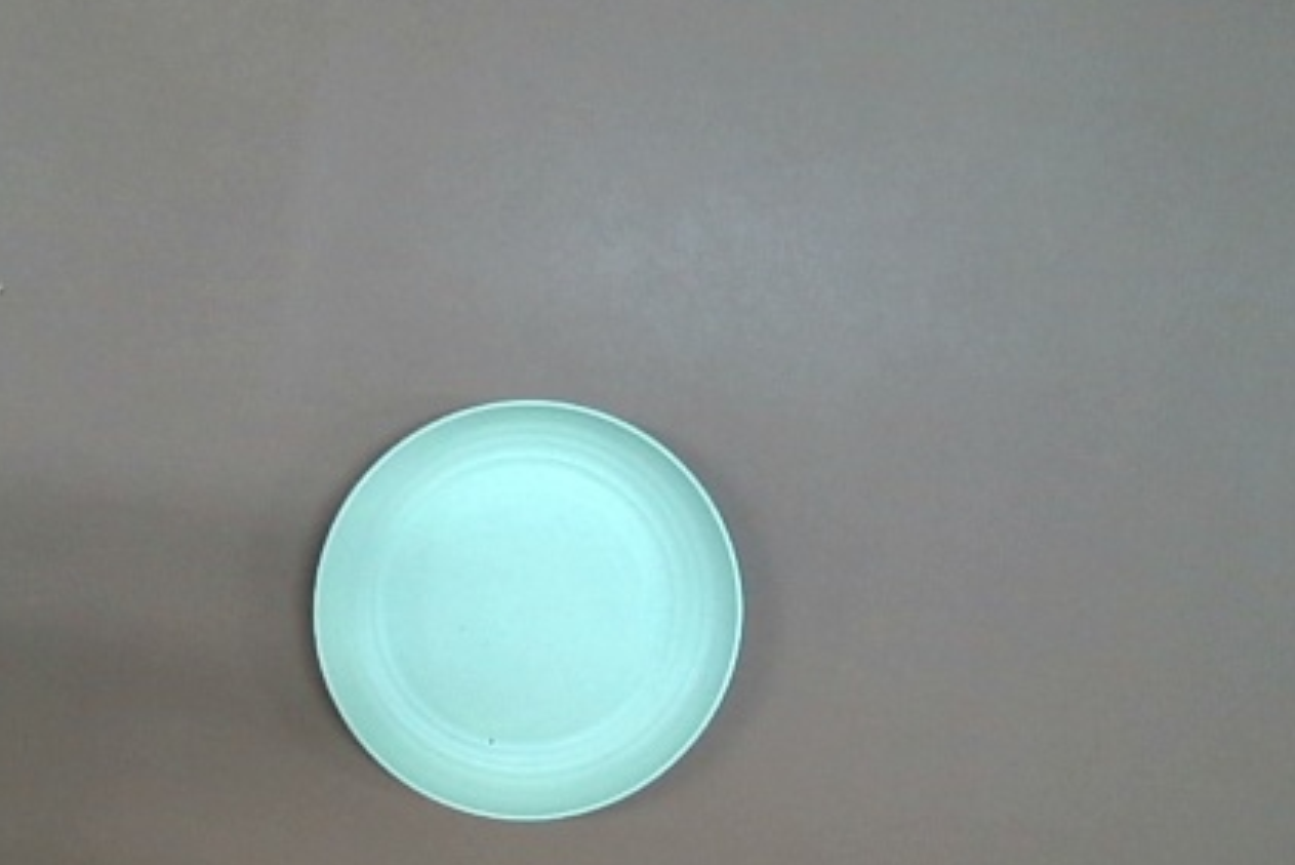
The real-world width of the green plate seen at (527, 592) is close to 22.4cm.
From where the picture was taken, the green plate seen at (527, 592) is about 64.0cm away.
